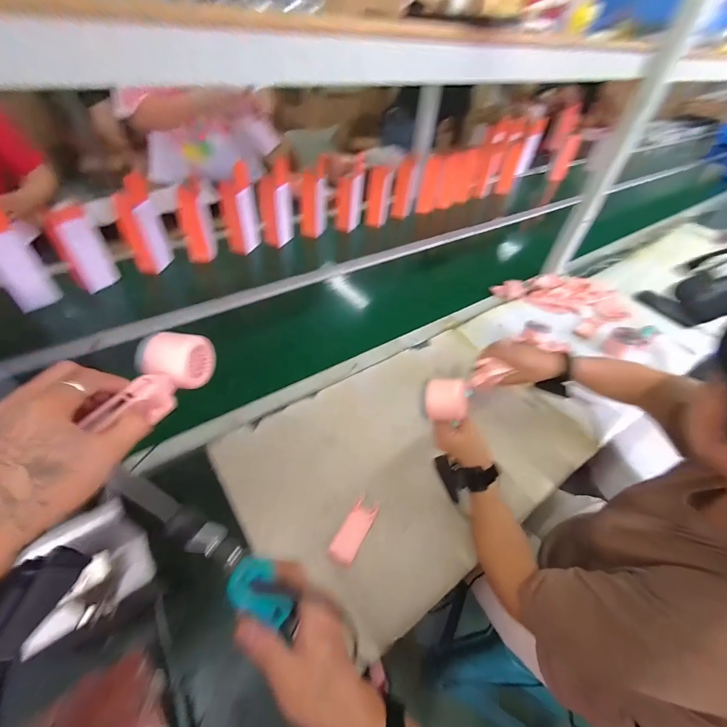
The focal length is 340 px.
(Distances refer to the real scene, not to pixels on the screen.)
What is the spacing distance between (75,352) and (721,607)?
3.435 feet

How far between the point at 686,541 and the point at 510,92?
6.356ft

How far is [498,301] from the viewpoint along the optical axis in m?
0.937

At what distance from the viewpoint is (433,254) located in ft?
4.671

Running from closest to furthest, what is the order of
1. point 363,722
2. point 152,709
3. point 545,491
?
point 363,722 → point 152,709 → point 545,491

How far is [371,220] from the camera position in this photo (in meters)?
1.182

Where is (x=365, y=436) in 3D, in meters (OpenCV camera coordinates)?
(0.003, 0.137, 0.647)

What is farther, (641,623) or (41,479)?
(641,623)

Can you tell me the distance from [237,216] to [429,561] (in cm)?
91.7

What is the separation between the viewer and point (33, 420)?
0.828 feet

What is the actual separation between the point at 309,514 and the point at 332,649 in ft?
0.928

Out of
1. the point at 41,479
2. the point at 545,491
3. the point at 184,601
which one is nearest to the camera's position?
the point at 41,479

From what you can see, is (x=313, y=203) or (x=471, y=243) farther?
(x=471, y=243)

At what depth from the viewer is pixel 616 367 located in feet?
2.126

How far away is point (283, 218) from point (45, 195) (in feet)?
2.173

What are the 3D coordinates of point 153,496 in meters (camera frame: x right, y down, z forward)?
(-0.317, 0.201, 0.520)

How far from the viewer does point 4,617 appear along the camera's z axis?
242mm

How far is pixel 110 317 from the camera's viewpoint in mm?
866

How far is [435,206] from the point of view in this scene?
1.308 meters

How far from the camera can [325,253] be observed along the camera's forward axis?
3.843ft

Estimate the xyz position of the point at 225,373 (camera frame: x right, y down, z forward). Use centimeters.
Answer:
(-29.4, 2.2, 73.1)

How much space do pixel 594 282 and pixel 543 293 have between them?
0.202m

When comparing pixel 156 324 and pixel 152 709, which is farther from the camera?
pixel 156 324
